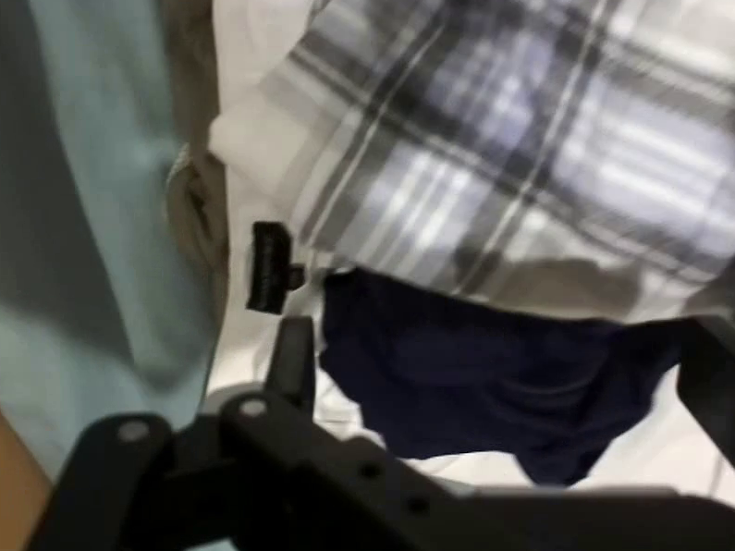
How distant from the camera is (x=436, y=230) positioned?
26.3 cm

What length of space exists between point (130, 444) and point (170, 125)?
0.912 ft

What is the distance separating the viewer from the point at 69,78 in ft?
1.10

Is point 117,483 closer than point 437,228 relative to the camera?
Yes

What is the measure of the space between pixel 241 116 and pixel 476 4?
0.10 m

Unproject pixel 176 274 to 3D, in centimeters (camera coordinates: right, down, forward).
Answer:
(-11.1, -0.1, 39.6)

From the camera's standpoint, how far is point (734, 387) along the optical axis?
0.449 feet

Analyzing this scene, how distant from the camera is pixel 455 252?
267 mm

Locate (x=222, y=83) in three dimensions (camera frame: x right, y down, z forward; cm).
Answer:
(-6.9, -9.1, 32.3)

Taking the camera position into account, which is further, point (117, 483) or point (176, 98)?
point (176, 98)

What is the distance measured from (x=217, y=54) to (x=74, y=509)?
0.27 m

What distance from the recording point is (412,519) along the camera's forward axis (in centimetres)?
8.3

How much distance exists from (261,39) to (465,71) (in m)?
0.10

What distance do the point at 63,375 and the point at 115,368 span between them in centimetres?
3.4

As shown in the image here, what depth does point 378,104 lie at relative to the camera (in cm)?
25.7

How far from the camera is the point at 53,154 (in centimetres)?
35.3

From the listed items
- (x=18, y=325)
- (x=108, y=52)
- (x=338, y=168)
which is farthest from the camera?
(x=18, y=325)

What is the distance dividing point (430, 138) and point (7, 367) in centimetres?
31.3

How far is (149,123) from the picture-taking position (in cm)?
35.2

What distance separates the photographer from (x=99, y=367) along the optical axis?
0.43 m

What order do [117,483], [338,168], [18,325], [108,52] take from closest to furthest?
[117,483] < [338,168] < [108,52] < [18,325]

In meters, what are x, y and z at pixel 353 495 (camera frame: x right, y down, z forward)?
(-0.002, 0.028, 0.087)

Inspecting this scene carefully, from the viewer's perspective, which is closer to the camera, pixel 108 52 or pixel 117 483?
pixel 117 483
